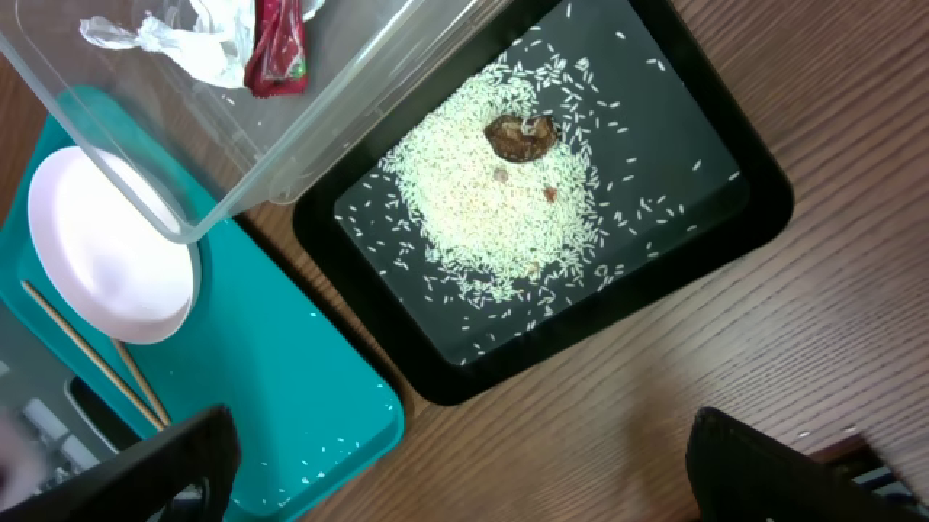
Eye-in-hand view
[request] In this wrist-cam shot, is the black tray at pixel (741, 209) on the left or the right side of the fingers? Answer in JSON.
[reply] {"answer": "right"}
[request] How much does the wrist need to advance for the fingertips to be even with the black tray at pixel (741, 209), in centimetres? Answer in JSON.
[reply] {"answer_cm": 20}
